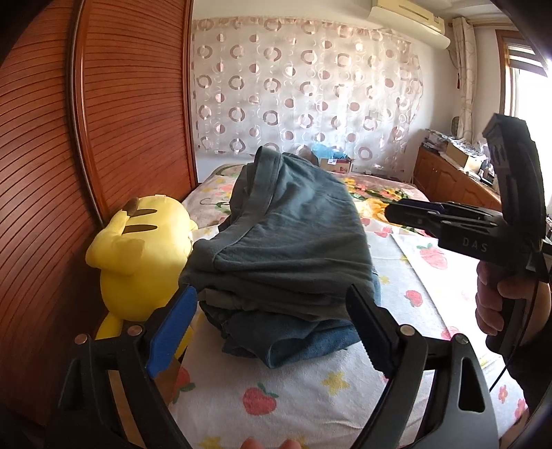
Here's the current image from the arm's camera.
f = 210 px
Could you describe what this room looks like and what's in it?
It's a bedroom with reddish-brown louvred wardrobe doors on the left, a patterned sheer curtain at the back and an air conditioner up near the ceiling. Dark clothes are heaped on a bed with a strawberry-print sheet, and a yellow plush toy sits beside it. Black gripper arms reach in from the bottom, and a hand holds another black device on the right.
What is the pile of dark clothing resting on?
The dark clothing is on a bed covered with a white sheet printed with strawberries.
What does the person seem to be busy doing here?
Handling or folding clothes with hand-held grippers
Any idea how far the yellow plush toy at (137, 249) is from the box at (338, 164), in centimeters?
178.3
